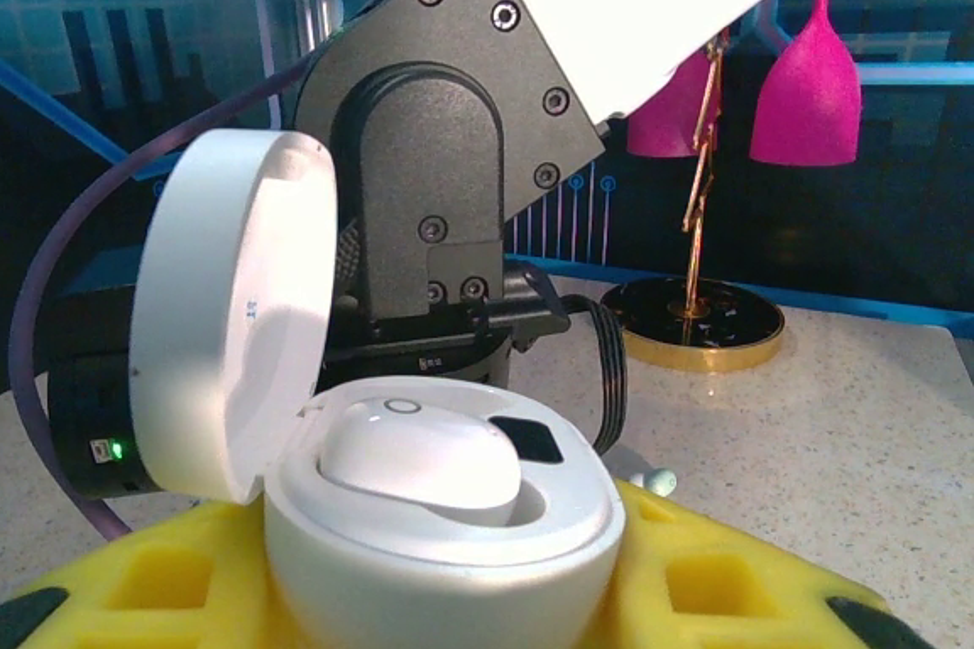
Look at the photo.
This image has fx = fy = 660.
Compute the real length of the seated earbud at (416,462). A rough figure will do. Spell it out.
Twenty-four millimetres.

Along the viewing direction, how far away is the seated earbud at (416,462)? A rough figure will do. Spell it out.
Seventy-five millimetres.

What's the camera depth reading for the white charging case at (442,553)? A rough figure will do. Spell it out.
Sixty-seven millimetres.

